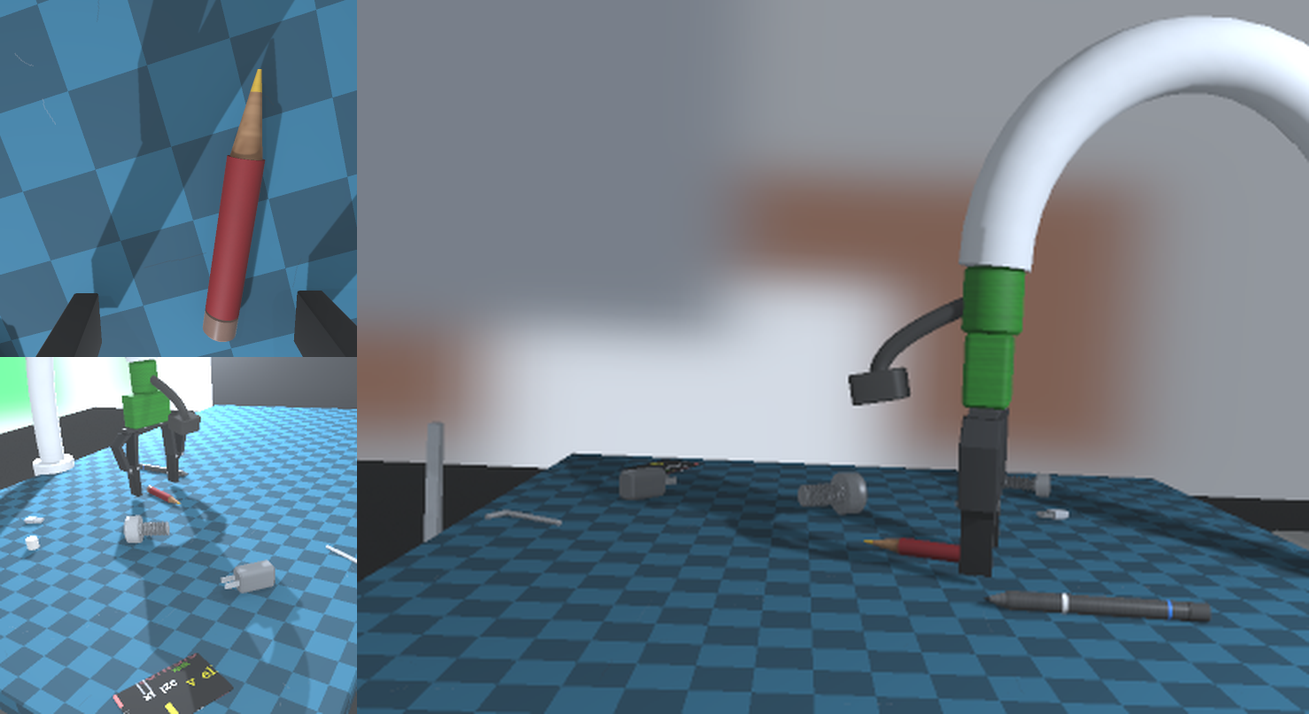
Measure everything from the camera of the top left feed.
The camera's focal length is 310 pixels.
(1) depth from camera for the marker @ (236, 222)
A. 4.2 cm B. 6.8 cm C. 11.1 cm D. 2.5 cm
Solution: C.
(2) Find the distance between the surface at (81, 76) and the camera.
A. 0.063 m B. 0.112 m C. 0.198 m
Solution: B.
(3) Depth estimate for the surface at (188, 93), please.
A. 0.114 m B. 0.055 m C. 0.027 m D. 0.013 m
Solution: A.
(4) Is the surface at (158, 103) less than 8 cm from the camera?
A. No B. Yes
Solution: A.
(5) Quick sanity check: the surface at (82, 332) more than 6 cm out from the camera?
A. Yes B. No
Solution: A.
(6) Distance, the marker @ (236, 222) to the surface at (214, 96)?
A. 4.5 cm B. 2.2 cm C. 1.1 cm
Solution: A.
